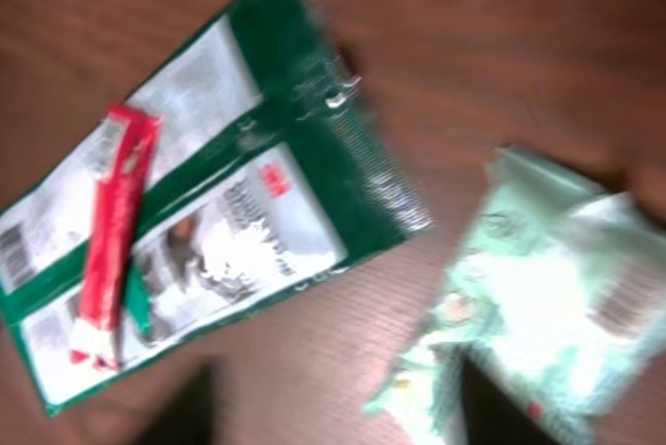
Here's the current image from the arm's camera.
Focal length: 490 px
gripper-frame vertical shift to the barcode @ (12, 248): Down by 8.8cm
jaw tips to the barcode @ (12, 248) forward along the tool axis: 21.3cm
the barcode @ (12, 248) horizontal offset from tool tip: Left by 21.1cm
